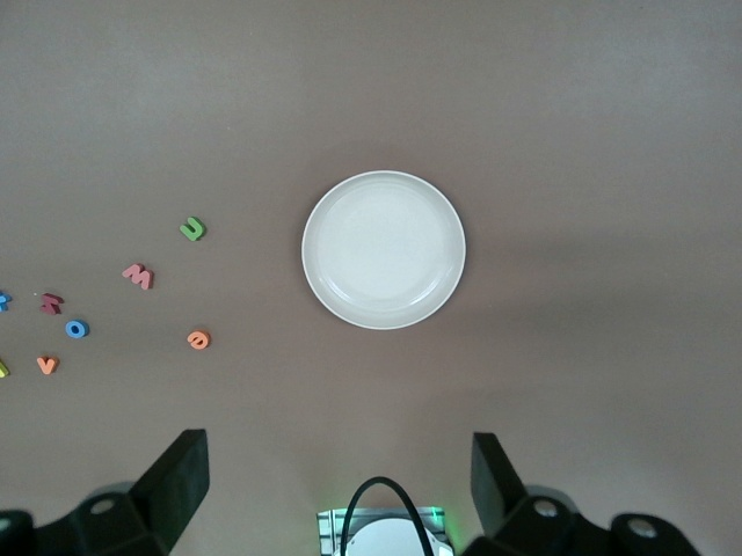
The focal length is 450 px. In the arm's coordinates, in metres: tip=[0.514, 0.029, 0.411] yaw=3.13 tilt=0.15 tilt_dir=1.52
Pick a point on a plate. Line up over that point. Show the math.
Plate: pixel (383, 243)
Going straight down, the gripper lands at: (363, 239)
Gap right in the image ~ 0.024 m
Gap up in the image ~ -0.005 m
Image right, in the arm's axes = (cos(yaw), sin(yaw)) = (cos(3.13), sin(3.13)) = (-1.000, 0.012)
Image up, in the arm's axes = (-sin(yaw), cos(yaw)) = (-0.012, -1.000)
Move = gap right * image right + gap up * image up = 0.024 * (-1.000, 0.012) + (-0.005) * (-0.012, -1.000) = (-0.024, 0.005) m
Goal = tip + move = (0.514, 0.029) + (-0.024, 0.005) = (0.490, 0.034) m
Distance to move = sqrt((-0.024)**2 + 0.005**2) = 0.025 m
Lined up already (within 0.02 m)? 0.025 >= 0.02, so no
